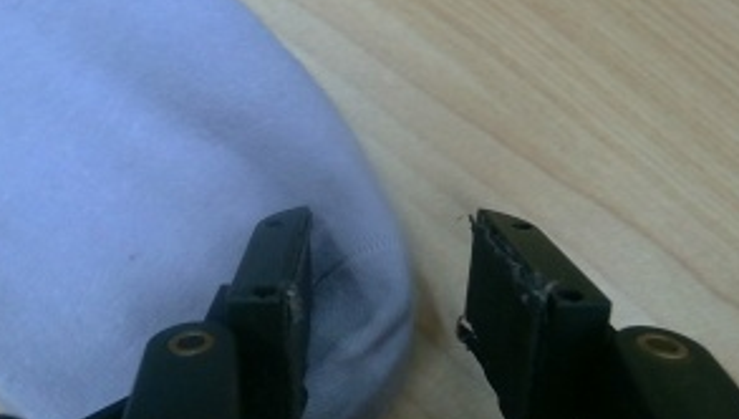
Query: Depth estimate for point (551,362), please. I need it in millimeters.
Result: 74 millimeters
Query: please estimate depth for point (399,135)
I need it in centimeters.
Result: 13 centimeters
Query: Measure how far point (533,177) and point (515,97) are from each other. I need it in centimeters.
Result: 2 centimeters
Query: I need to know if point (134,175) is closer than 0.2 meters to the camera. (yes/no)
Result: yes
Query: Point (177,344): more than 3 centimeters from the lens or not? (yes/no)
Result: yes
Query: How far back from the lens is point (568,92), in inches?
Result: 5 inches
